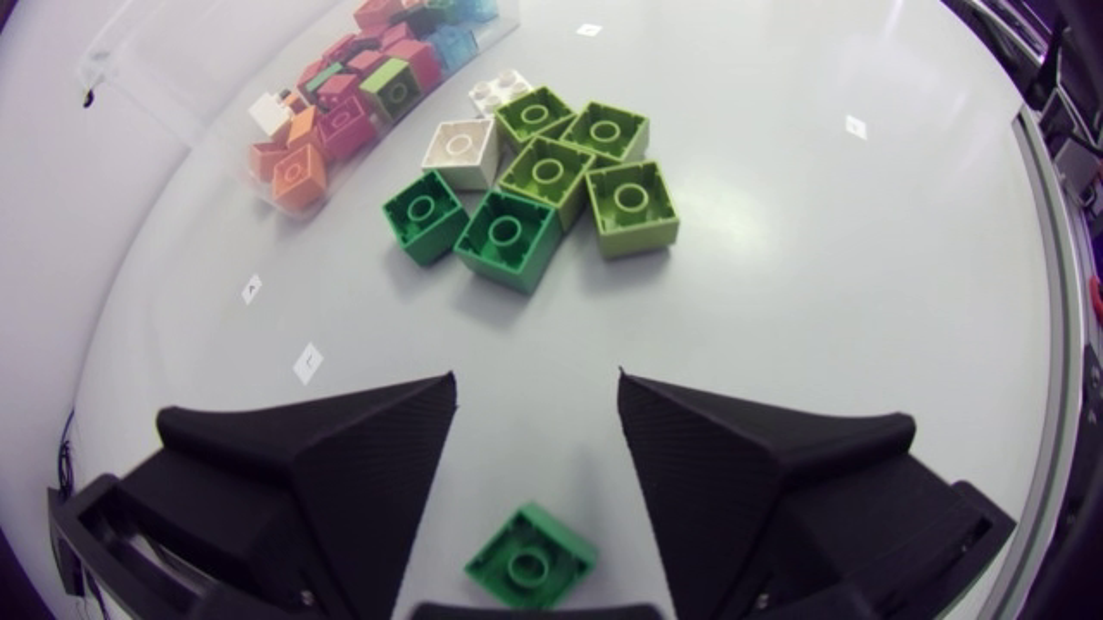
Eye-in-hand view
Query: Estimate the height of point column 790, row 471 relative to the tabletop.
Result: 98mm
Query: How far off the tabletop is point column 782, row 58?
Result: 0mm
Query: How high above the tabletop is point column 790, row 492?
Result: 95mm
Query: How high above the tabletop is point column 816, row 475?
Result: 96mm
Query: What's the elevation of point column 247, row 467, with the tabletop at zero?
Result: 114mm
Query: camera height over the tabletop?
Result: 148mm
